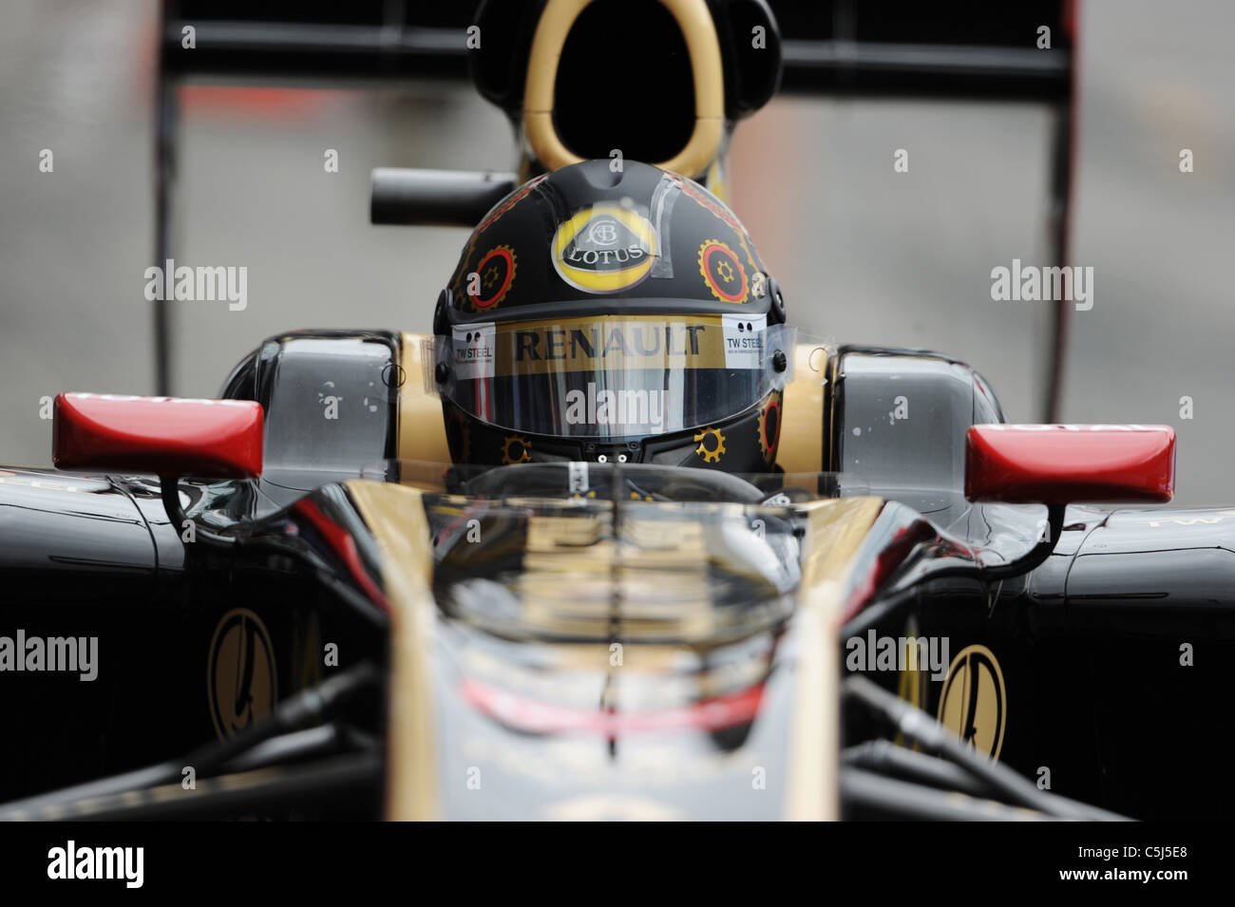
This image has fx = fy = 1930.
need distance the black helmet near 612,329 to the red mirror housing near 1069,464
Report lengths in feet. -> 1.3 ft
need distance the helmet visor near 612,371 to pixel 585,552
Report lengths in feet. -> 1.0 ft
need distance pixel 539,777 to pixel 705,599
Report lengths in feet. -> 0.6 ft
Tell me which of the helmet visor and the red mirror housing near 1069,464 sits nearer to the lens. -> the red mirror housing
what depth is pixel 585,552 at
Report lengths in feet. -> 3.9 ft
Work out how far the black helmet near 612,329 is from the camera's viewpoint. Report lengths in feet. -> 4.9 ft
